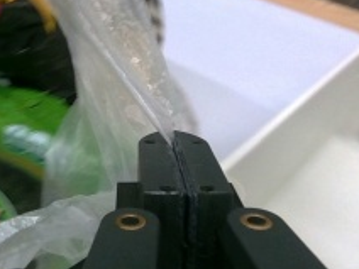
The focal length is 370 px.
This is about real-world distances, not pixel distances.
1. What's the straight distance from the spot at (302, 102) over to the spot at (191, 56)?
18.4 cm
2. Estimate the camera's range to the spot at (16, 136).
13.4 cm
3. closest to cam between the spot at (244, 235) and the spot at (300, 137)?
The spot at (244, 235)
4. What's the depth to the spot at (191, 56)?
36.1 cm
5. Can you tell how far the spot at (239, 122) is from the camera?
29.8 cm
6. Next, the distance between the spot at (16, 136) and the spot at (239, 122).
19.7 cm
